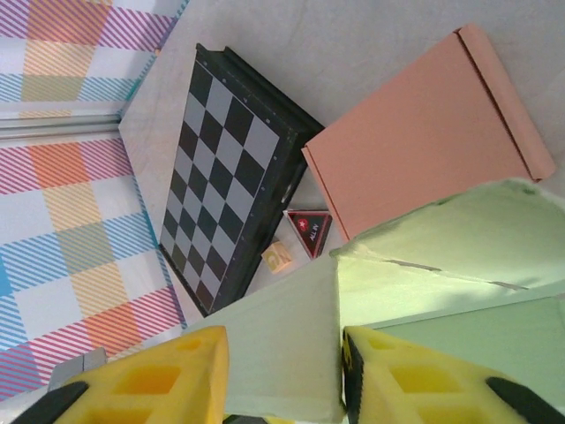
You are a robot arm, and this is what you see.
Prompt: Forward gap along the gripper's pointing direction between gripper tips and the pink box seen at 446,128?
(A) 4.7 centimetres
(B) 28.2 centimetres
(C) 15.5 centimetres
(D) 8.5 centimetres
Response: C

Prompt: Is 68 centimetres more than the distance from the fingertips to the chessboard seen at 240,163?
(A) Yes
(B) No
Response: A

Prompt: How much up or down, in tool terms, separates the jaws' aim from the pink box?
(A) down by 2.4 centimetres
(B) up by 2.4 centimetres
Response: B

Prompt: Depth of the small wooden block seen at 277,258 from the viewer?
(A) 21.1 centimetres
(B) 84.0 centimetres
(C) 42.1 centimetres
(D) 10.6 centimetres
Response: C

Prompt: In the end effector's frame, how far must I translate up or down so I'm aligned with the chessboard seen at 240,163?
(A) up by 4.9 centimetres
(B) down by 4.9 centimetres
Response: B

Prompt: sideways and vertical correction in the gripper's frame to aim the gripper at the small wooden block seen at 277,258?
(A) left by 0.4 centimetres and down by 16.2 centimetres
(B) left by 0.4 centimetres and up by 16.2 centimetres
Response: A

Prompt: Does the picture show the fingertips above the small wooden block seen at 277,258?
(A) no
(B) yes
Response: A

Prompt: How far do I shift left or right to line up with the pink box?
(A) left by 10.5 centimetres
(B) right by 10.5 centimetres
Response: B

